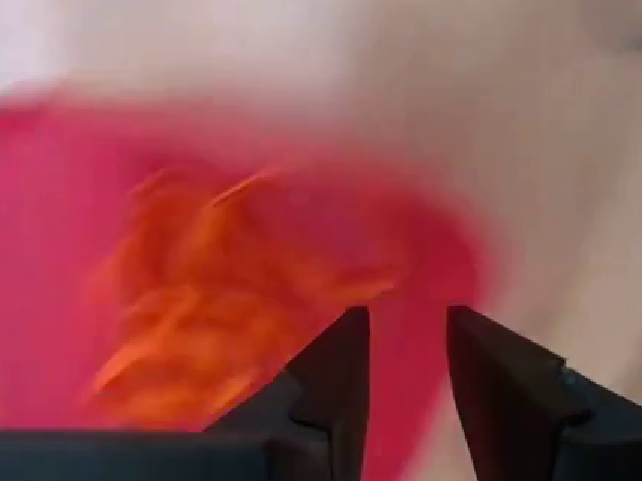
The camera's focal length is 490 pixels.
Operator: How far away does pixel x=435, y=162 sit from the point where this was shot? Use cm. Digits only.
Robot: 16.8
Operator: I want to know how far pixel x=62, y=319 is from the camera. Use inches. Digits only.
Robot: 8.4
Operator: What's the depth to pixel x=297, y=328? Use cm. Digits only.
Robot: 19.5
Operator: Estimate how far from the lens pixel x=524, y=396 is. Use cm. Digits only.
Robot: 6.4
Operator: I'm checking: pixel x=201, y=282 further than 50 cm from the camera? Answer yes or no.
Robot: no
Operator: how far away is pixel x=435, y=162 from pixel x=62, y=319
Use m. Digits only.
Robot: 0.167
